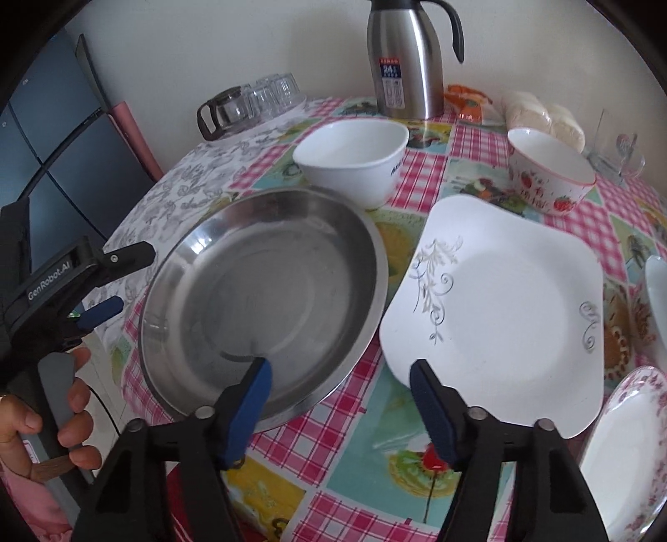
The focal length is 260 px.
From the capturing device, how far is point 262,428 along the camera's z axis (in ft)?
0.415

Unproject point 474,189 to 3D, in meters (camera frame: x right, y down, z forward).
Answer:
(0.149, -0.115, 0.236)

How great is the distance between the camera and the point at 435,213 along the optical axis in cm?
18.7

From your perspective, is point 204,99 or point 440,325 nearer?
point 440,325

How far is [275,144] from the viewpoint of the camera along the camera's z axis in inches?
15.26

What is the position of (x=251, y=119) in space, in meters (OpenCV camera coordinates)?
(-0.195, -0.391, 0.450)

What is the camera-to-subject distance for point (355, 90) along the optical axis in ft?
1.539

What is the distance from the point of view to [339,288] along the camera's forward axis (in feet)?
0.667

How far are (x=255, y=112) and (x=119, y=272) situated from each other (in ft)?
1.617

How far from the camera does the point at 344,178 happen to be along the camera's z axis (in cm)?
20.5

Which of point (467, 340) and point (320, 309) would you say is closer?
point (467, 340)

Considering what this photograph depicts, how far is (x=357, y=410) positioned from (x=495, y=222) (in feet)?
0.597

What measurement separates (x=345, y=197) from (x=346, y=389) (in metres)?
0.157

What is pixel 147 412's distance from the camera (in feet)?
0.583

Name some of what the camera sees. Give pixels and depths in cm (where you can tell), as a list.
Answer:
- strawberry-patterned bowl [550, 175]
- white square bowl [354, 163]
- floral-rimmed plate [625, 450]
- white square plate [500, 304]: 16.1 cm
- steel plate [267, 292]: 21.7 cm

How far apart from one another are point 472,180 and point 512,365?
21.0 cm

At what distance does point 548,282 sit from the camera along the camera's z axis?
0.157m

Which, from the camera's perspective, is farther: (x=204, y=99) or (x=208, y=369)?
(x=204, y=99)
